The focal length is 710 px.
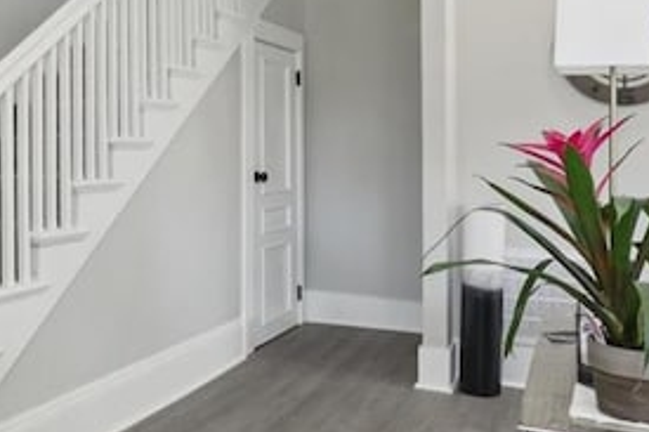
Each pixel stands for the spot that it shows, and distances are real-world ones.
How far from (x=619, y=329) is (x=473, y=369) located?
2.41 meters

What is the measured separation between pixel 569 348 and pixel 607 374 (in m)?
0.56

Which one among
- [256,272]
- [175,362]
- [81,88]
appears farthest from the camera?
[256,272]

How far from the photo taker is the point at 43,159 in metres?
2.84

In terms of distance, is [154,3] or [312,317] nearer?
[154,3]

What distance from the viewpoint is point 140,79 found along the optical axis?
3226 mm

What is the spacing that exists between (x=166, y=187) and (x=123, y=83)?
2.03ft

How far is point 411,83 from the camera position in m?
4.91

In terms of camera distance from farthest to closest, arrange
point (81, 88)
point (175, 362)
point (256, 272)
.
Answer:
point (256, 272) > point (175, 362) > point (81, 88)

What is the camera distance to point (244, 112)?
167 inches

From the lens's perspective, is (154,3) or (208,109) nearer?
(154,3)

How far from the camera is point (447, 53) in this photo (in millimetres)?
3842

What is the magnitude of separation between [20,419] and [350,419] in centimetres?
147

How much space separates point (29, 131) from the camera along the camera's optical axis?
2.82m

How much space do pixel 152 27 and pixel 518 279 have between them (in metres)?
2.31

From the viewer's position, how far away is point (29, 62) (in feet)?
8.29

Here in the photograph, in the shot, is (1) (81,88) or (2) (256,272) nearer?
(1) (81,88)

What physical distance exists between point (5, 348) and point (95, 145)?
907 millimetres

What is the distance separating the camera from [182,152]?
12.0 feet

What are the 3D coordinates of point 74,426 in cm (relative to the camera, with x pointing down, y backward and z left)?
(86, -293, 103)

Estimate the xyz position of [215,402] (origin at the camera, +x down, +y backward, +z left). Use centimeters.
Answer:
(92, -358, 55)

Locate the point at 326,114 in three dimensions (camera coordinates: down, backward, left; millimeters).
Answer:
(-747, -5154, -6)

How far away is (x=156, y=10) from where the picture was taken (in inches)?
131
